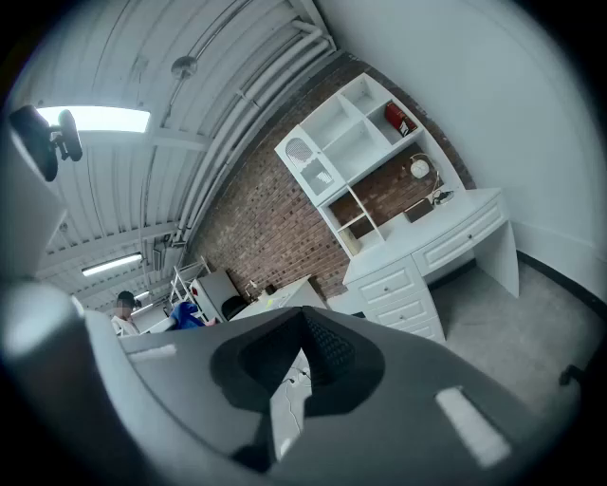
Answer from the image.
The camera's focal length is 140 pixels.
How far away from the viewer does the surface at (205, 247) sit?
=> It's 104.2 in away.
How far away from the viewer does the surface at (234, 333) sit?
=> It's 2.5 in away.
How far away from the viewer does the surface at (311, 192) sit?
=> It's 43.7 in away.
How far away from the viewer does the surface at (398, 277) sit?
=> It's 26.2 in away.
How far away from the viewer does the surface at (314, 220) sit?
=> It's 59.5 in away.
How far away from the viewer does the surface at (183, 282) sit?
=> It's 85.0 in away.
